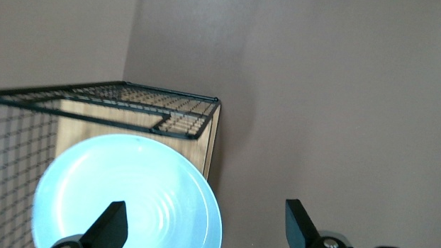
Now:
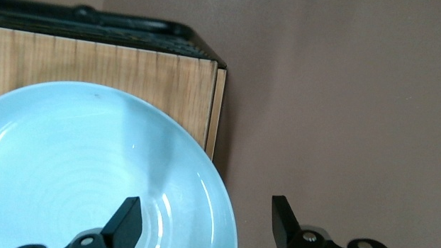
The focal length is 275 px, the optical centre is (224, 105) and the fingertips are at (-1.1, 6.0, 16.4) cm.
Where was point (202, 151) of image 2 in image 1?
[201, 175]
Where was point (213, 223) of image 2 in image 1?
[208, 218]
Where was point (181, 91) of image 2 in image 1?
[189, 138]
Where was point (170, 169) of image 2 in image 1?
[181, 185]
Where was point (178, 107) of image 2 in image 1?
[187, 147]
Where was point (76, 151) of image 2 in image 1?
[125, 174]
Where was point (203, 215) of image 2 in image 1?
[202, 213]
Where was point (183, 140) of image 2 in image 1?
[190, 171]
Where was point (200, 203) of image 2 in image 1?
[200, 206]
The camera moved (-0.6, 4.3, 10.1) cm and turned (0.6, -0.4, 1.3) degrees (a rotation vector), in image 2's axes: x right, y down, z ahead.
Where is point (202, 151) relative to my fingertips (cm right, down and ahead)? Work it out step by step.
Match in image 1: (201, 175)
Lens distortion: small
Corrected for the turn = (201, 175) rotated by (-0.6, 0.4, -1.3) degrees = (205, 179)
Parallax in y = 179 − 151 = 28 px
Pixels from centre = 179 − 105 = 74 px
Depth = (focal length × move down − pixels from centre × move ahead) ÷ parallax = (275 × 4.3 − 74 × 10.1) ÷ 28 = (1182.5 − 747.4) ÷ 28 = 435.1 ÷ 28 = 15.5 cm
Right of the camera = (x − centre x) × depth ÷ focal length = (202 − 224) × 15.5 ÷ 275 = -1.2 cm
Down from the camera = (y − centre y) × depth ÷ focal length = (151 − 105) × 15.5 ÷ 275 = 2.6 cm
From the fingertips = (right, down, depth) − fingertips = (-1.2, 2.6, 15.5) − (-1.1, 6.0, 16.4) = (-0.1, -3.4, -0.9) cm
Between the fingers? no
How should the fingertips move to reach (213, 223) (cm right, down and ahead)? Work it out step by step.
Match in image 1: (208, 218)
Lens distortion: small
Corrected for the turn = (208, 218) rotated by (-0.6, 0.4, -1.3) degrees = (212, 222)
Parallax in x = 212 − 213 = -1 px, too small to triangulate
Estimated depth ≈ 16.7 cm
Right of the camera = (x − centre x) × depth ÷ focal length = (213 − 224) × 16.7 ÷ 275 = -0.7 cm
Down from the camera = (y − centre y) × depth ÷ focal length = (223 − 105) × 16.7 ÷ 275 = 7.2 cm
From the fingertips = (right, down, depth) − fingertips = (-0.7, 7.2, 16.7) − (-1.1, 6.0, 16.4) = (0.4, 1.2, 0.3) cm
Between the fingers? maybe
